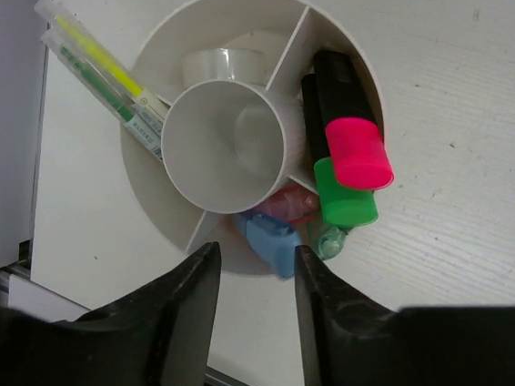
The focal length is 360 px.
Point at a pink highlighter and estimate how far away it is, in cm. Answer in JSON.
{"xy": [361, 165], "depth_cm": 15.6}
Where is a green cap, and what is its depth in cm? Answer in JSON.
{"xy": [347, 208], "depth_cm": 16.6}
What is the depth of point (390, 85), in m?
0.244
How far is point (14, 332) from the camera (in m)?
0.036
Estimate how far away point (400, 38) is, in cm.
23.6
